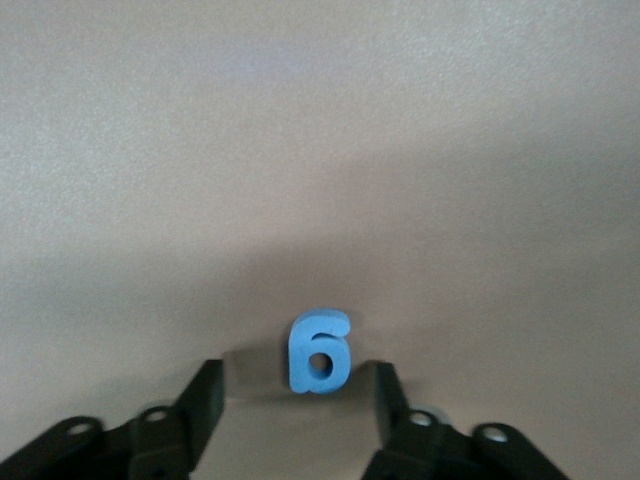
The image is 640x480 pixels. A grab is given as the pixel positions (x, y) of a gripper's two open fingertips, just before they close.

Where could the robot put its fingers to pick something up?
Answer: [[264, 347], [378, 349]]

